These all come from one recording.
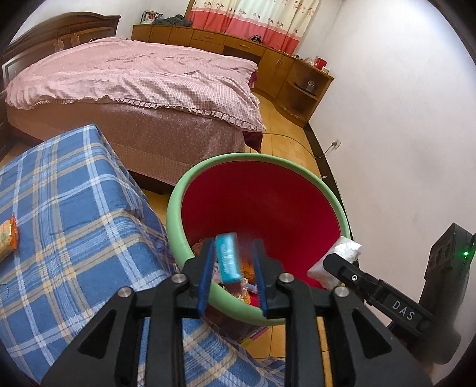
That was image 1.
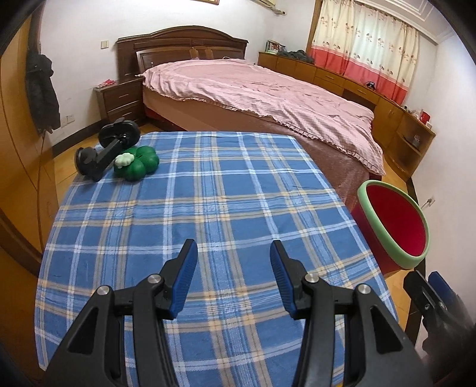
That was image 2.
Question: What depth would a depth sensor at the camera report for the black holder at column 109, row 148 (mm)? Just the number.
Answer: 297

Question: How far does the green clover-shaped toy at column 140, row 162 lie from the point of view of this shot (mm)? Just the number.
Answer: 302

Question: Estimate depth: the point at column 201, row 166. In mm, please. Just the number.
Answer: 351

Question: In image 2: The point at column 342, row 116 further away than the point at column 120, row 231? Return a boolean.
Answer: True

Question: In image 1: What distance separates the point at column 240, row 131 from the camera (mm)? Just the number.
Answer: 631

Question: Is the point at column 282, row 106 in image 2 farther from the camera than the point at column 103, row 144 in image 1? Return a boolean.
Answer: True

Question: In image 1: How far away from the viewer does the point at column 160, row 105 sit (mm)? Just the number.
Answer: 535

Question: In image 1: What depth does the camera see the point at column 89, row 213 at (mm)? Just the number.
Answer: 160

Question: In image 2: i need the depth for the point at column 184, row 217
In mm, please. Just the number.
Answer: 263

